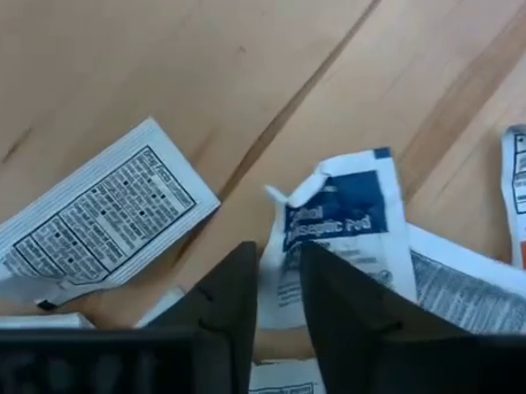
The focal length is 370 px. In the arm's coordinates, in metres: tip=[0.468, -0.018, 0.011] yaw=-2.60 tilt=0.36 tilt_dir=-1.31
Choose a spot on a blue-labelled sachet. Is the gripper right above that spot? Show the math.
Blue-labelled sachet: at (338, 244)
Spot straight below the gripper: (277, 255)
Error right in the image ≈ 0.016 m
Error up in the image ≈ 0.003 m
Image right, in the arm's axes = (cos(yaw), sin(yaw)) = (cos(-2.60), sin(-2.60)) = (-0.857, -0.516)
Image up, in the arm's axes = (-sin(yaw), cos(yaw)) = (0.516, -0.857)
Move = error right · image right + error up · image up = 0.016 · (-0.857, -0.516) + 0.003 · (0.516, -0.857) = (-0.012, -0.011) m
Target = tip + move = (0.468, -0.018) + (-0.012, -0.011) = (0.456, -0.029) m
Length of the move = √((-0.012)² + (-0.011)²) = 0.016 m
Lined up (within 0.02 m)? 0.016 < 0.02, so yes
